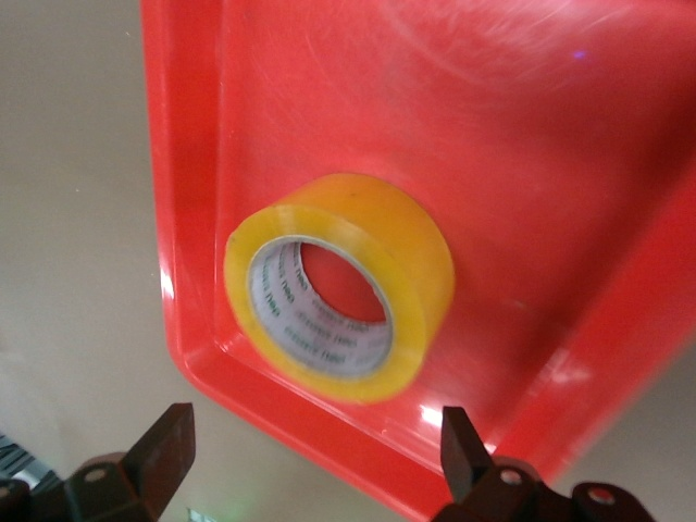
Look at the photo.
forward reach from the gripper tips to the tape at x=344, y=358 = 71 millimeters
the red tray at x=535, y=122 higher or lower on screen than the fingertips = higher
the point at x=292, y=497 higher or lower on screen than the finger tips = lower
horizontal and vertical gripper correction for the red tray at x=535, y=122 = right: 86 millimeters; up: 115 millimeters
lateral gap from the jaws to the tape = right: 8 millimeters
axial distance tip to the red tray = 19 millimeters
